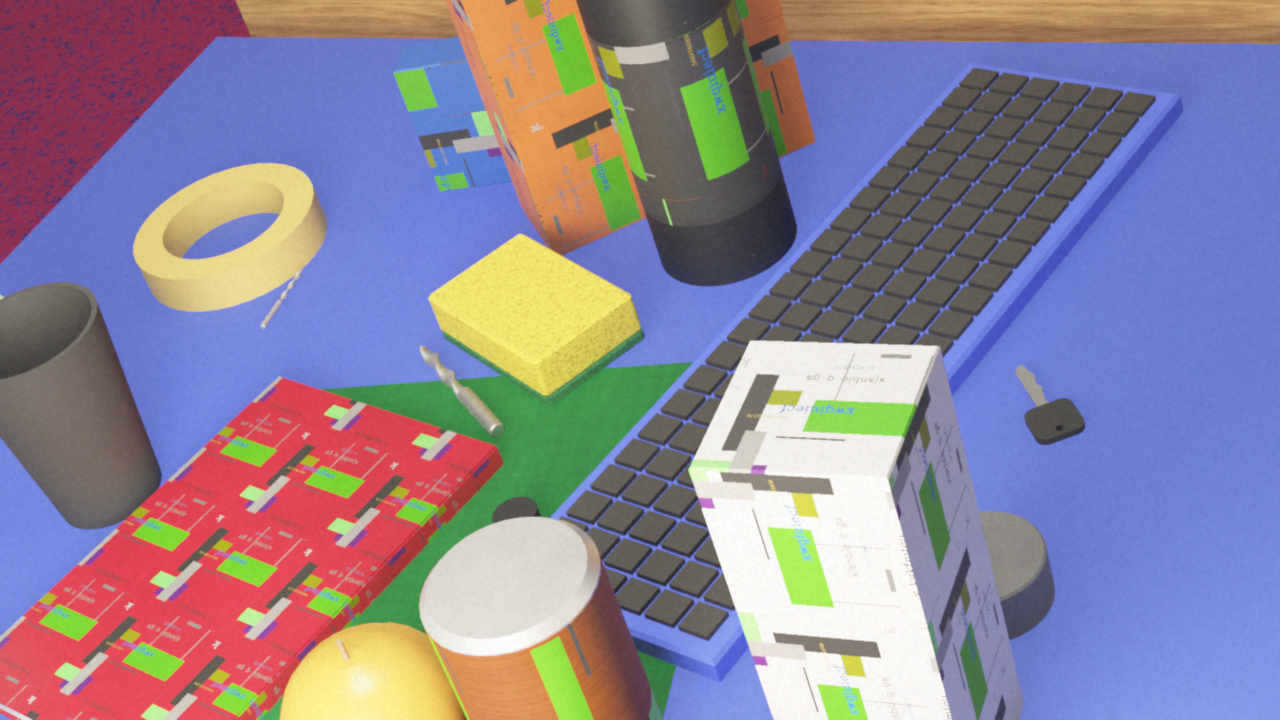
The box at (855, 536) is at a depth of 75 cm.
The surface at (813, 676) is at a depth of 81 cm.
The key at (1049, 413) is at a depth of 100 cm.
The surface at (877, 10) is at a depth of 134 cm.
